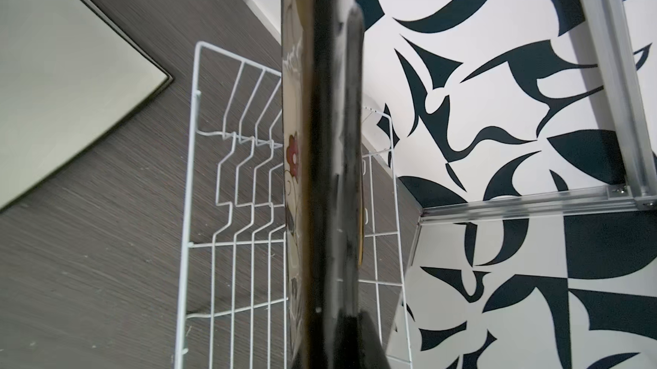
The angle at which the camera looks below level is 51°.
